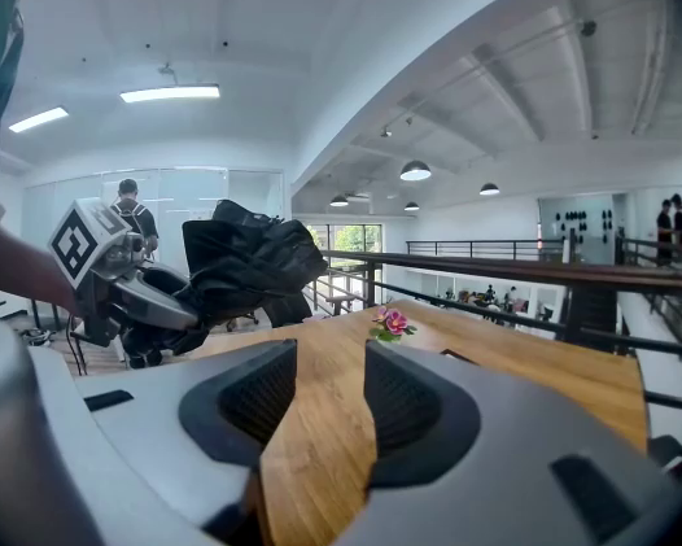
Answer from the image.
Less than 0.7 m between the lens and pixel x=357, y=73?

No.

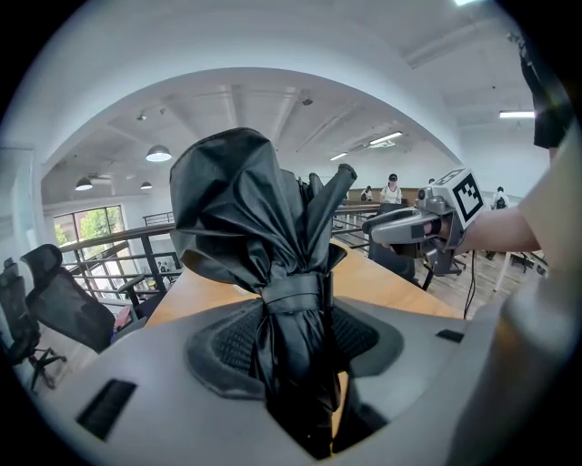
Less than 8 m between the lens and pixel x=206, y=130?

Yes.

